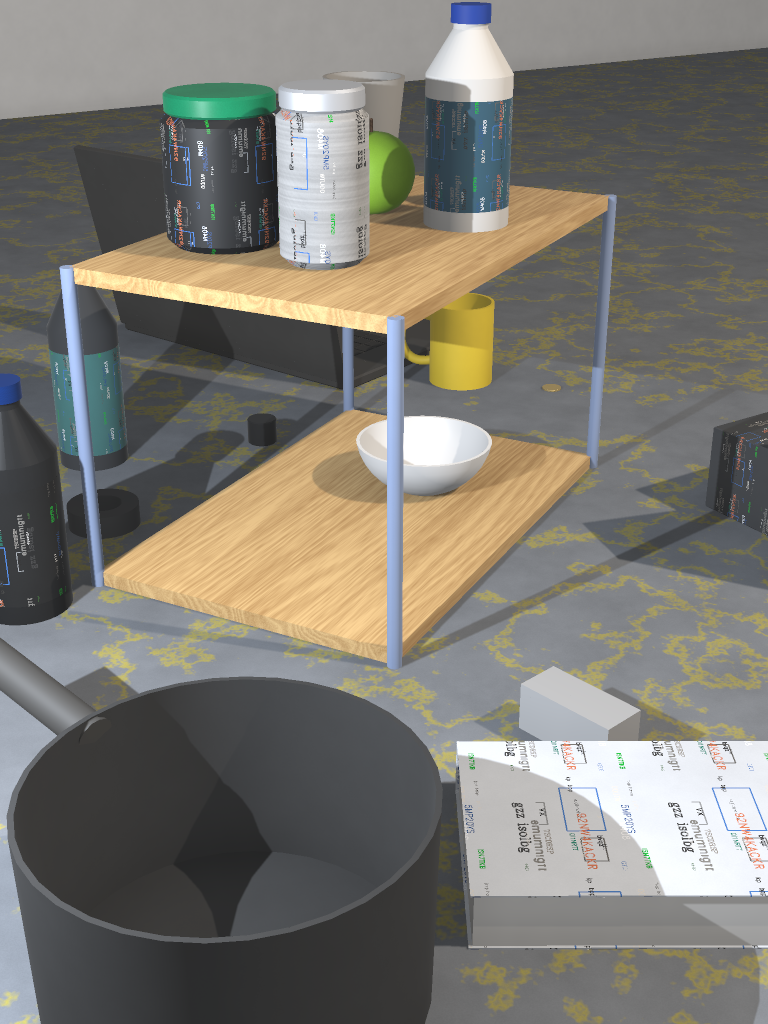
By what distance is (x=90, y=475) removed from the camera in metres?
1.021

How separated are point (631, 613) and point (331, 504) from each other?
28.6cm

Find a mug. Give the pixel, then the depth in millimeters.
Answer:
(460, 344), 1442 millimeters

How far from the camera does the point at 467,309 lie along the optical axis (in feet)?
4.893

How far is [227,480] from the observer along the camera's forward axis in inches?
49.06

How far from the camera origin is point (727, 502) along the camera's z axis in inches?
46.13

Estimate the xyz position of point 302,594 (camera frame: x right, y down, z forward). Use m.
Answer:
(-0.061, 0.062, 1.025)

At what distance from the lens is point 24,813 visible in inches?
25.30

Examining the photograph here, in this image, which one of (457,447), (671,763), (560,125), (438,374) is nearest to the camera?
(671,763)

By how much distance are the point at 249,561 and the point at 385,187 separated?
312 millimetres

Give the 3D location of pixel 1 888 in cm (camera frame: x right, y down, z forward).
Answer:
(-20.9, 20.5, 74.6)

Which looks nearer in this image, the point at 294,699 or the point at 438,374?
the point at 294,699

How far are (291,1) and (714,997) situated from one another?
10.194ft

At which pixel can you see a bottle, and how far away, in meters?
(468, 127), 1.017 meters

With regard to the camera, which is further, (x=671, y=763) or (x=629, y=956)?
(x=671, y=763)

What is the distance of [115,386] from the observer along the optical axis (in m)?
1.249

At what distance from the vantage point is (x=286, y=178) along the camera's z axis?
930 millimetres

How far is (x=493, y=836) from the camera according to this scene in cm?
73.1

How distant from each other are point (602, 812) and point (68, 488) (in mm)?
654
